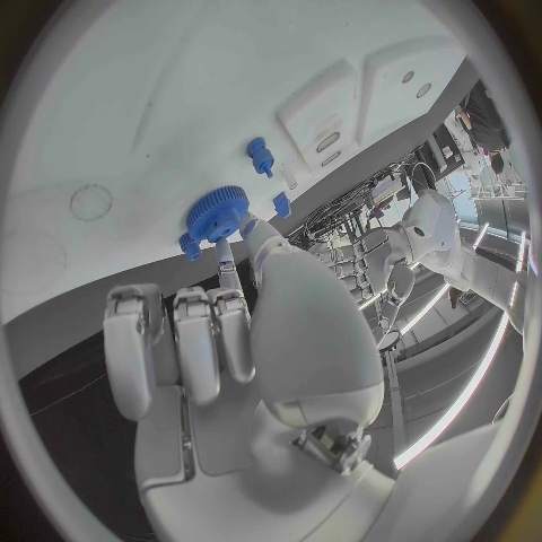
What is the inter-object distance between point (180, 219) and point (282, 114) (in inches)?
3.88

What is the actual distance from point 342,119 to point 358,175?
1.093 feet

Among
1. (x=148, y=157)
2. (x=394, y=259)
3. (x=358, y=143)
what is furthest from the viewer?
(x=394, y=259)

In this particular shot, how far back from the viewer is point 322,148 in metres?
0.113

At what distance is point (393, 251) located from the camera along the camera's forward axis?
20.1 cm

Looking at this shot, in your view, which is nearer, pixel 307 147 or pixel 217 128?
pixel 217 128

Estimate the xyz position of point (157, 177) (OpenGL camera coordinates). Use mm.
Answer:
(-59, 40, -64)

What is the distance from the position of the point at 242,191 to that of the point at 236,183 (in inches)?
0.40

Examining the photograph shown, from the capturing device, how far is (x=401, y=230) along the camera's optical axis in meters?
0.197

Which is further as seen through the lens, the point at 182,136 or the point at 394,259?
the point at 394,259

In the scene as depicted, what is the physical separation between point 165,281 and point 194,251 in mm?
153

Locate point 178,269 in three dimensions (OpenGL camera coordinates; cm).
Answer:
(-14.5, 0.2, -22.9)

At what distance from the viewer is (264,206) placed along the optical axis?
0.197 metres

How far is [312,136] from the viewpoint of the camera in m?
0.093

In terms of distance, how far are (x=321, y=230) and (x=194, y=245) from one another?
61.0cm

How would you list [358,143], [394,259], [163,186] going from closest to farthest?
[163,186] → [358,143] → [394,259]

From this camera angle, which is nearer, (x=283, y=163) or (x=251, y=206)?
(x=283, y=163)

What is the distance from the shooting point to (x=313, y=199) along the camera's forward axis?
1.092ft

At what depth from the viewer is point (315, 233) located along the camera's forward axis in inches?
26.36

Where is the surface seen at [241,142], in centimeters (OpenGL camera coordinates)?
(-1.5, 6.3, -8.0)

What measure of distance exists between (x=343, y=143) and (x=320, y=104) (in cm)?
7.6

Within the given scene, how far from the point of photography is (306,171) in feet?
0.527

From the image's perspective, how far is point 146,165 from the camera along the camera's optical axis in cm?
5.3
